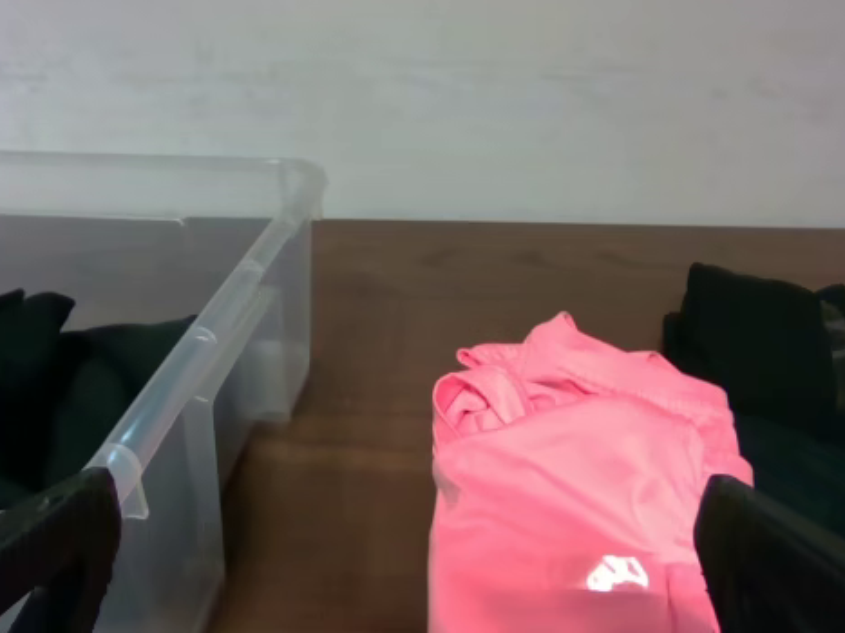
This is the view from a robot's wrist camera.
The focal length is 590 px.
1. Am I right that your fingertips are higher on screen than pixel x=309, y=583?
yes
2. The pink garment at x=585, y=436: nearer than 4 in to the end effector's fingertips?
no
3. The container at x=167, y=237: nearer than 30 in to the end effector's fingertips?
yes
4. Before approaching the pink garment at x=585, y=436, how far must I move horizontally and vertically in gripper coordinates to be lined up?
2.9 in to the right; 3.2 in down
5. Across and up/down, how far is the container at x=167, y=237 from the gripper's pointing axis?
6.1 in to the left; 1.8 in down
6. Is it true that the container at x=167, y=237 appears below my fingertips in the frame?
no
